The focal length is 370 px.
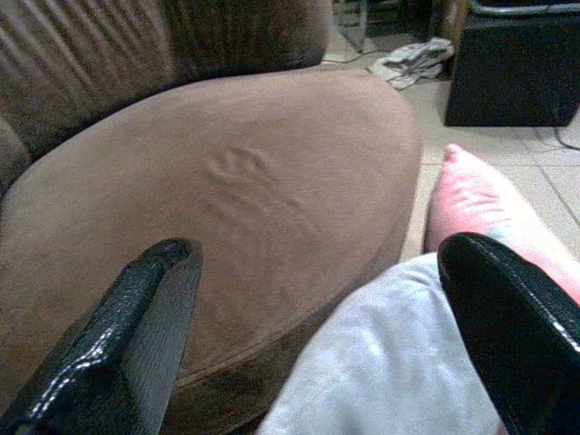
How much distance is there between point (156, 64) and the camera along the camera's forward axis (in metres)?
0.669

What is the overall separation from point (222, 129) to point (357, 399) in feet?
1.176

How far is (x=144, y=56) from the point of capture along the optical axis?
64.9 cm

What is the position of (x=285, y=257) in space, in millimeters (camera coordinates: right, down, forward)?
(-6, 37, 346)

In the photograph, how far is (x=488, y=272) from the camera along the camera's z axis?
0.080 metres

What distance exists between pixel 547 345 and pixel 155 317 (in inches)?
2.72

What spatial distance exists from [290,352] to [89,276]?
195mm

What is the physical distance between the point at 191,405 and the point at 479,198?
1.218 ft

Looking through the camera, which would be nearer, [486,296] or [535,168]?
[486,296]

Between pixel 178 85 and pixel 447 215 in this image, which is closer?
pixel 447 215

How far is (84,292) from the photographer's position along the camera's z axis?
12.71 inches

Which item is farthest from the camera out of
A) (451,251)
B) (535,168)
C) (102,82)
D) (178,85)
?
(535,168)

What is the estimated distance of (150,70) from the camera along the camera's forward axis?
66.4 centimetres

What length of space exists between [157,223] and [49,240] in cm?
11.2

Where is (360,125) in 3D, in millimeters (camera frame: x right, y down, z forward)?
(91, -124, 497)

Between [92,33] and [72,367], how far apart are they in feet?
2.200

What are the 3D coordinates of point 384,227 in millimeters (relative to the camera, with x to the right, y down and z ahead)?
(103, 11, 415)

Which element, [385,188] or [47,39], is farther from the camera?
[47,39]

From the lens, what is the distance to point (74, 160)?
49.4 centimetres

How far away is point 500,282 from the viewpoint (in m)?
0.076

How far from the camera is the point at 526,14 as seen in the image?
981mm

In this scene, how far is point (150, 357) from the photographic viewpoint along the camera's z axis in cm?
6.8

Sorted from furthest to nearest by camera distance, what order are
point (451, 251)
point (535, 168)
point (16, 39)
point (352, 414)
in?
point (535, 168) > point (16, 39) > point (352, 414) > point (451, 251)
